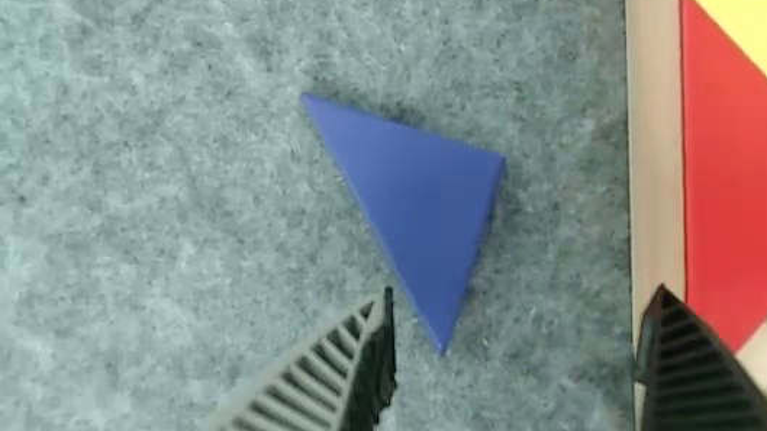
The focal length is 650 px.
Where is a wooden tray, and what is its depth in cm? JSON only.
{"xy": [654, 135], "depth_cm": 15.7}
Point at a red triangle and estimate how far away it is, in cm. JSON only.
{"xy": [754, 177], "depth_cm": 15.7}
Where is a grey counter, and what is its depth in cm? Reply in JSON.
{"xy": [173, 21], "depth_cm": 15.0}
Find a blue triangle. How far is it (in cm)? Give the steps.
Position in the image: (412, 202)
Edges: (371, 224), (499, 154)
Apparent span = sqrt((499 - 371)**2 + (224 - 154)**2) = 146 px
Actual span ~ 3.3 cm
Depth = focal length * actual span / apparent span = 650 * 3.3 / 146 = 14.7 cm
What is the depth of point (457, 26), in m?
0.157
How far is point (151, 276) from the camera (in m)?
0.150
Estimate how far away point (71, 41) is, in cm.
14.8
